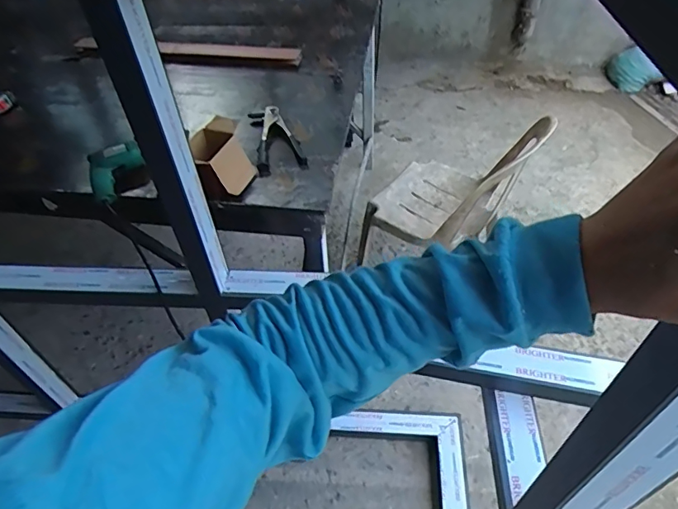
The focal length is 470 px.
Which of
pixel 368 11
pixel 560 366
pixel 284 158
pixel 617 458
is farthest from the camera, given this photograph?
pixel 368 11

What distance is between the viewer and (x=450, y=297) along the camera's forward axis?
0.28 metres

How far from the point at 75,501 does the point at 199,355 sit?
116 millimetres

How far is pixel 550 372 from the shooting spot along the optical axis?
2.568ft

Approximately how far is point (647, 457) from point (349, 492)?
1120mm

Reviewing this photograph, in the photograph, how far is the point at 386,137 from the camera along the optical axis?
256.1 cm

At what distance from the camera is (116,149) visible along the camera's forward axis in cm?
115.4

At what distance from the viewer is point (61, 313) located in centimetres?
107.9

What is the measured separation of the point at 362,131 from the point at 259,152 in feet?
3.90

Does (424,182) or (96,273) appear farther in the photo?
(424,182)

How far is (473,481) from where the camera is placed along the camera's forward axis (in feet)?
4.47

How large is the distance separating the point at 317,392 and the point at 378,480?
120.9 cm

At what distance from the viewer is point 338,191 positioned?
2.23 metres

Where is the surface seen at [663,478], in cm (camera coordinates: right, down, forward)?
(29.5, 20.3, 43.0)

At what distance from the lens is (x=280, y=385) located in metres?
0.29

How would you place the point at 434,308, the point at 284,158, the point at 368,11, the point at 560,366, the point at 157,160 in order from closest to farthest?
1. the point at 434,308
2. the point at 560,366
3. the point at 157,160
4. the point at 284,158
5. the point at 368,11

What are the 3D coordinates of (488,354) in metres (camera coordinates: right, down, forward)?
(0.256, 0.172, 0.809)

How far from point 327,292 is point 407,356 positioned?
0.219ft

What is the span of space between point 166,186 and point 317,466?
0.92 metres

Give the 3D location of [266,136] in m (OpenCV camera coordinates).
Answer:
(-0.188, -0.305, 1.223)

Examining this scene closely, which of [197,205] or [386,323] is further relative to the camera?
[197,205]

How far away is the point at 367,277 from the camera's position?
1.033 feet

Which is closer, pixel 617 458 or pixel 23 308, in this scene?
pixel 617 458
